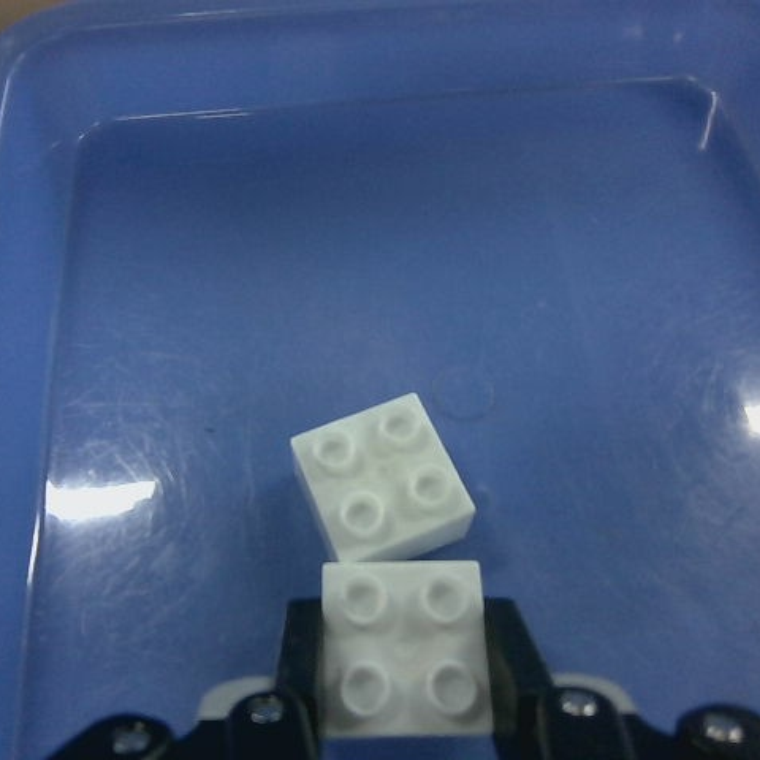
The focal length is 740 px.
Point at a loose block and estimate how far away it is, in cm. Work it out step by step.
Position in the image: (382, 477)
Endpoints: (316, 512), (449, 458)
Apparent span = sqrt((449 - 316)^2 + (512 - 458)^2) = 144 px
Physical span ≈ 3.2 cm
Distance from the camera = focal length * physical span / apparent span = 740 * 3.2 / 144 = 16.4 cm
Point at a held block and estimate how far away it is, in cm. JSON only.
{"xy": [402, 649], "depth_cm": 14.3}
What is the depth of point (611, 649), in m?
0.16
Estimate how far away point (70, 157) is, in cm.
24.1
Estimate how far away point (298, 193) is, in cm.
23.2
